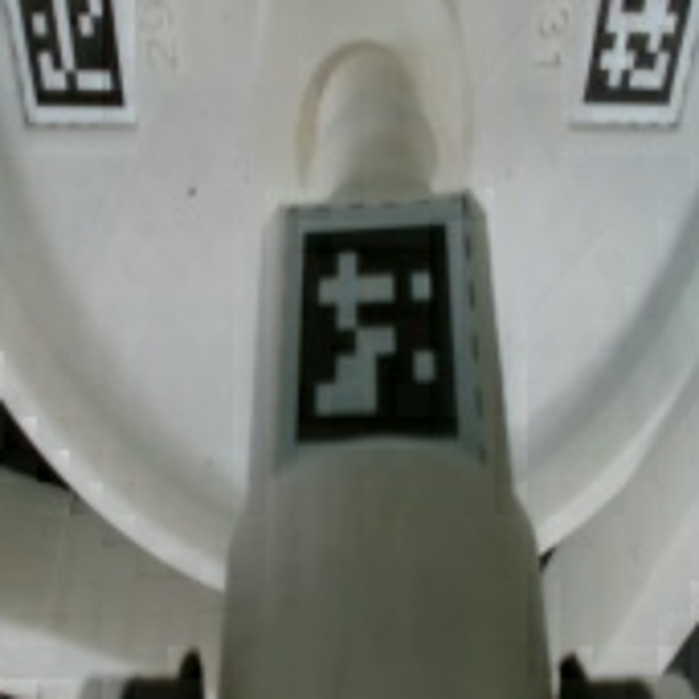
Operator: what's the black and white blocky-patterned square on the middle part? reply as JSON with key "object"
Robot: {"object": "fiducial marker"}
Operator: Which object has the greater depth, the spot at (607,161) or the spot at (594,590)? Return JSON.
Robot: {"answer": "spot at (594,590)"}
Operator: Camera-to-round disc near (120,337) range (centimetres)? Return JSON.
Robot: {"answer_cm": 18}
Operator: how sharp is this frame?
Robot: Soft and low-res, a bit blurry
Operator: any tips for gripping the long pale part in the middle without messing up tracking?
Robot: Grip it by the plain sides and keep the fingers off the printed marker so it stays visible and undamaged.
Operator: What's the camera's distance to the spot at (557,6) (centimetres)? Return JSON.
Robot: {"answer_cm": 14}
